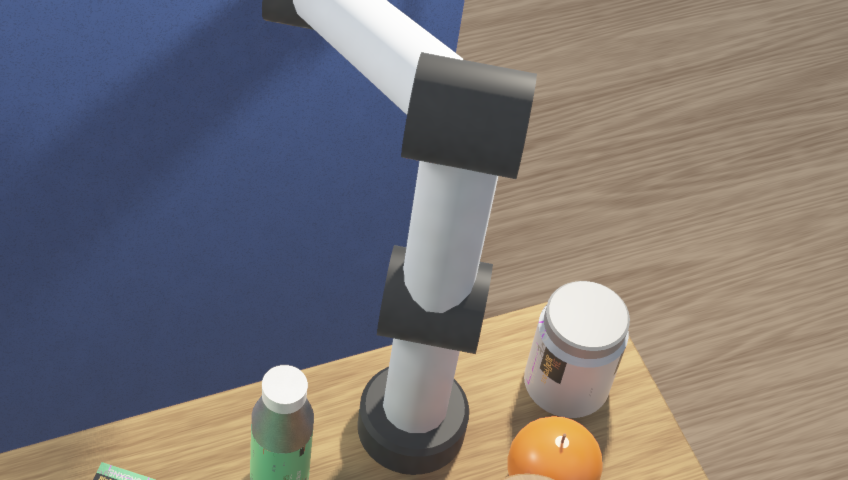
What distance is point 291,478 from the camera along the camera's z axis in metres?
1.111

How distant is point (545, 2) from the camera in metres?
2.361

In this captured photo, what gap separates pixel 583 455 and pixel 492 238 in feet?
3.171

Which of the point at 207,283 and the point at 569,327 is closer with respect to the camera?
the point at 569,327

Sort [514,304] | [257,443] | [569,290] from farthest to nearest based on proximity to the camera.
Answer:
1. [514,304]
2. [569,290]
3. [257,443]

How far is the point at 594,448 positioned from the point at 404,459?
0.138 m

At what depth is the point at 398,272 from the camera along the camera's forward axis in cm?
103.3

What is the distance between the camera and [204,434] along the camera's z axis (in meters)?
1.174

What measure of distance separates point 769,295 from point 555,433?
1.005 metres

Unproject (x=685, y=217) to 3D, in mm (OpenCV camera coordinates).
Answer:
(353, -30, 2136)

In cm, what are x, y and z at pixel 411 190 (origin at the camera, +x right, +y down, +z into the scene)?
(-1.3, -5.2, 166.5)

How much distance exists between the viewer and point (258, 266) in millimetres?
1667

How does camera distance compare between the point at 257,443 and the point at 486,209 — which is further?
the point at 257,443

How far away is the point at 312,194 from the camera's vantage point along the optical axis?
1.604m

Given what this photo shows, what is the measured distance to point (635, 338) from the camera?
2.006m

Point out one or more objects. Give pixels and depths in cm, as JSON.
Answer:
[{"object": "bottle", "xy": [282, 427], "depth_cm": 106.1}]

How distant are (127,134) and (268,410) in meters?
0.457

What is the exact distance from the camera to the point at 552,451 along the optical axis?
3.685 ft
